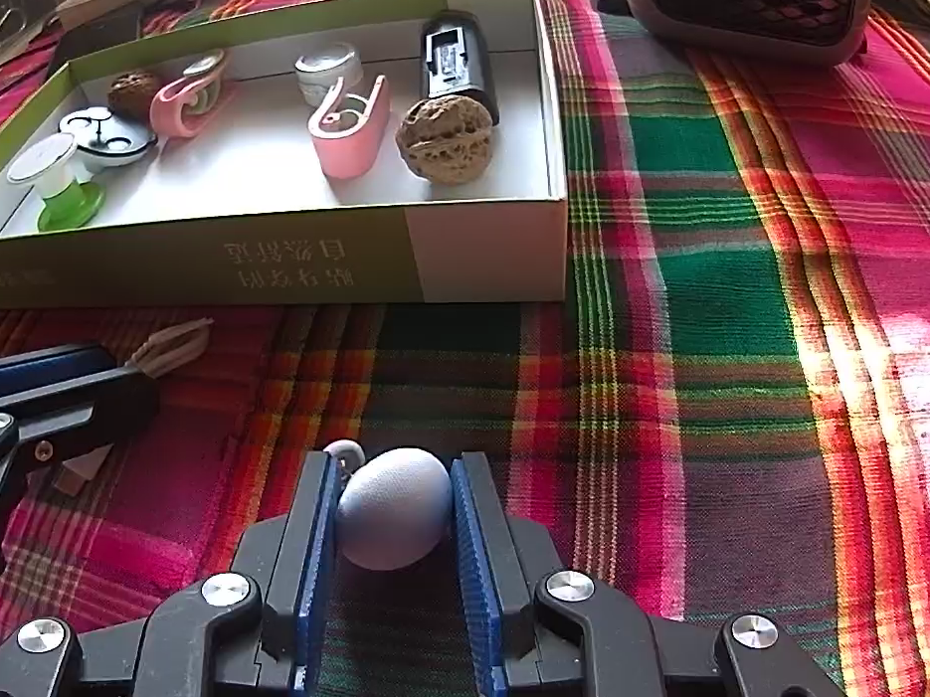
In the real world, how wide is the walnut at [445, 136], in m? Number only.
0.030
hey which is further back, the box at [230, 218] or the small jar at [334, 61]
small jar
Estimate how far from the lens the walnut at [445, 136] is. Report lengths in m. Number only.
0.178
